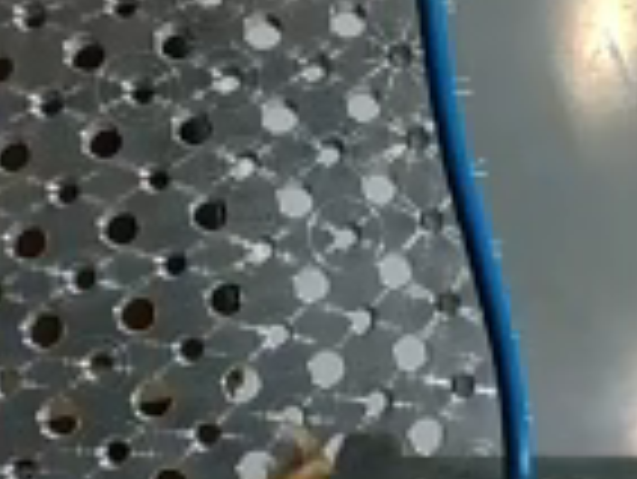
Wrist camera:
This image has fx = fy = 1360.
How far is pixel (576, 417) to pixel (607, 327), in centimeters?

2.3 centimeters

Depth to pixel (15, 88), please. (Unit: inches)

I'd estimate 12.7 inches.

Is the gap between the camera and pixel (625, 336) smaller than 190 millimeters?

no

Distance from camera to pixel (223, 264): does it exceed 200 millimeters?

yes

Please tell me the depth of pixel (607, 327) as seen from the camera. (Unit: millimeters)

Around 321 millimeters.

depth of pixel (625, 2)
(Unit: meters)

I'd estimate 0.331 meters.

